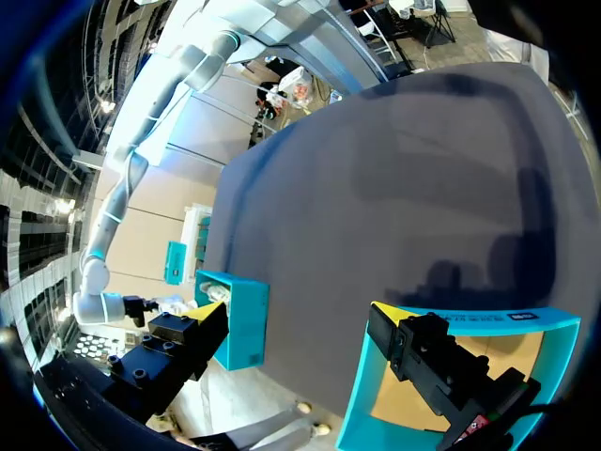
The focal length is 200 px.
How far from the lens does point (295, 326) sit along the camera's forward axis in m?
0.52

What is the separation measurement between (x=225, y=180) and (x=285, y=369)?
40.57 inches

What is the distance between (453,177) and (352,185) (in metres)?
0.26

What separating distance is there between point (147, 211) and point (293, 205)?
204.0cm

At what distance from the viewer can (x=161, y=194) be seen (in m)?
1.85

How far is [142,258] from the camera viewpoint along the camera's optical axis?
5.856ft

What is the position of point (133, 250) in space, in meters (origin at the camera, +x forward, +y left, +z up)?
(1.699, 1.902, -0.232)

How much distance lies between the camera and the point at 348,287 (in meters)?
0.44

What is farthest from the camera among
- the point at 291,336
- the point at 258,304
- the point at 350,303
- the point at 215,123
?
the point at 215,123

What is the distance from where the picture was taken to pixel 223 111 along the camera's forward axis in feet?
7.37

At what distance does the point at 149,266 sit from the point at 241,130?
2.18 meters

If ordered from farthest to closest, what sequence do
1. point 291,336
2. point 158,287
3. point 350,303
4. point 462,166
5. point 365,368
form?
point 158,287
point 291,336
point 350,303
point 462,166
point 365,368

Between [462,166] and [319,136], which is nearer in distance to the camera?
[462,166]

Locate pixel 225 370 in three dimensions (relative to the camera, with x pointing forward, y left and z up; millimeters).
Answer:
(2190, 1046, -2015)

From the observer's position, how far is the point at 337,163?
0.54 m

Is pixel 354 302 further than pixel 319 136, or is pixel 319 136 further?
pixel 319 136

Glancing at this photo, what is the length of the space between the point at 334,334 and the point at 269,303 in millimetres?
263

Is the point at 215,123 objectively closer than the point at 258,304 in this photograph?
No

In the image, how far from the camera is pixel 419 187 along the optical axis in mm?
365

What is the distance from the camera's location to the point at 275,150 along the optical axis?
2.578 ft

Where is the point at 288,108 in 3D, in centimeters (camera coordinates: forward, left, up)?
(229.5, 13.2, 162.4)

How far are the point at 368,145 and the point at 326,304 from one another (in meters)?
0.43

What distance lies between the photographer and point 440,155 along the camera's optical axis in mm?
333
